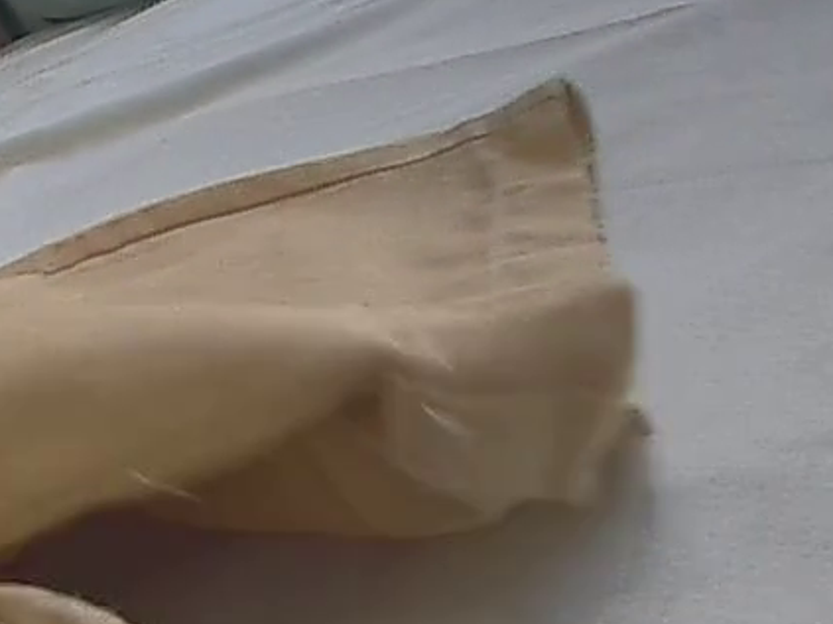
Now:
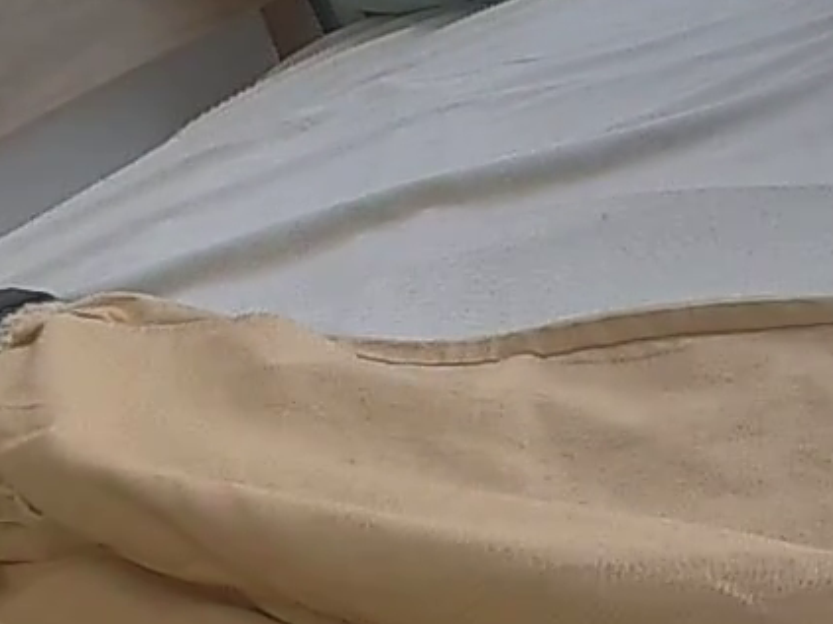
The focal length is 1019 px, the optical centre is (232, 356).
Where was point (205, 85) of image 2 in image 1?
out of view
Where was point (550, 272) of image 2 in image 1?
[94, 198]
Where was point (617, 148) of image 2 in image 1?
[207, 85]
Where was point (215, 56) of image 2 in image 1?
out of view
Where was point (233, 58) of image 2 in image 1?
out of view
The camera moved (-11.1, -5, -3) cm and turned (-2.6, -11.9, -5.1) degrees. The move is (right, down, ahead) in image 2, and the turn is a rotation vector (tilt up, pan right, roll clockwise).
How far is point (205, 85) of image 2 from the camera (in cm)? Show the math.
In image 1: out of view, so can't triangulate
Estimated depth ≈ 139.3 cm
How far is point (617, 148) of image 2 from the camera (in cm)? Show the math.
In image 1: (207, 85)
Lens distortion: too large to triangulate
Estimated depth ≈ 57.3 cm
